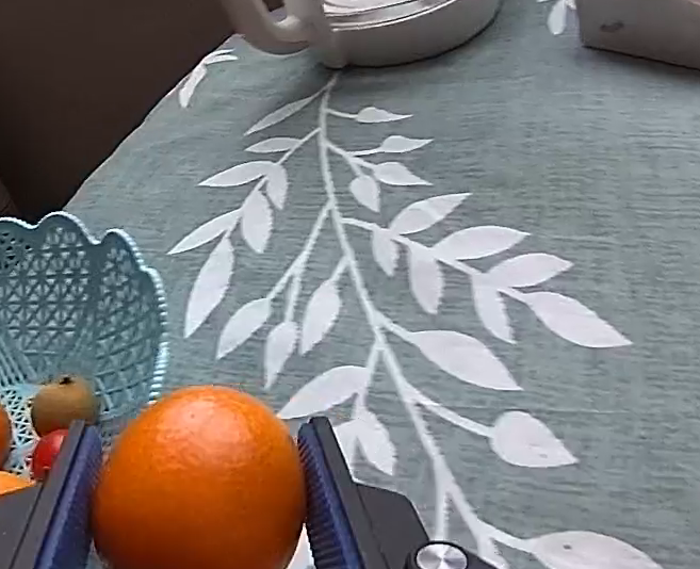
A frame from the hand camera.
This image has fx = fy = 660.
What margin of depth does pixel 222,278 have over pixel 556,431?
a. 2 centimetres
b. 18 centimetres
c. 4 centimetres
d. 9 centimetres
-> d
Length of the straight line joining pixel 556,431 and pixel 312,43?
a. 3 centimetres
b. 13 centimetres
c. 29 centimetres
d. 6 centimetres
-> c
What is the distance between the camera and pixel 607,417?
a. 31 centimetres
b. 20 centimetres
c. 47 centimetres
-> b
